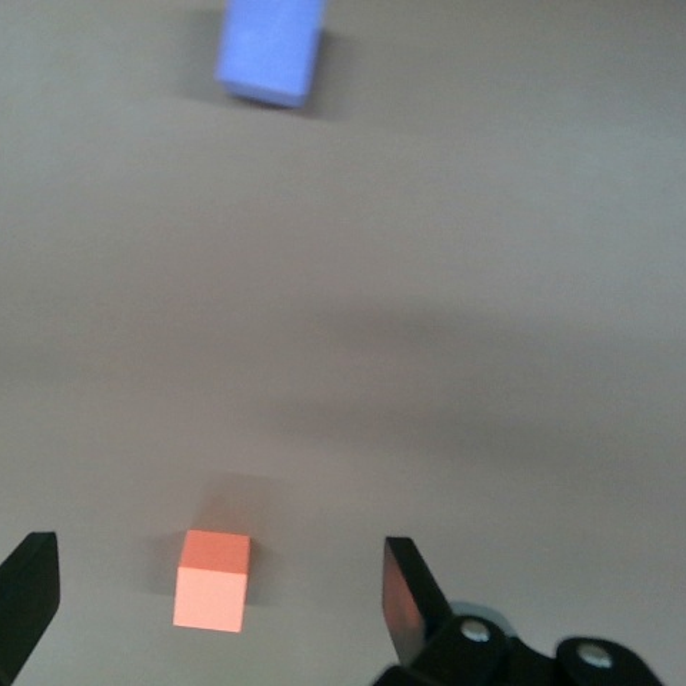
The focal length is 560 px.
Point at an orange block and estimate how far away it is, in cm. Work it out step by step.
Location: (212, 575)
Endpoints: (206, 627), (217, 534)
Size in the image = sqrt((217 - 206)**2 + (627 - 534)**2) = 94 px
Physical size ~ 8.1 cm
Depth = focal length * physical size / size in the image = 560 * 8.1 / 94 = 48.3 cm
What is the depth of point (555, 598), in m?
0.551
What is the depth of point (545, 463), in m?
0.510
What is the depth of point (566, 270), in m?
0.460
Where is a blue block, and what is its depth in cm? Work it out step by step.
Location: (269, 39)
Endpoints: (222, 39), (315, 55)
Size in the image = sqrt((315 - 222)**2 + (55 - 39)**2) = 94 px
Physical size ~ 6.2 cm
Depth = focal length * physical size / size in the image = 560 * 6.2 / 94 = 36.9 cm
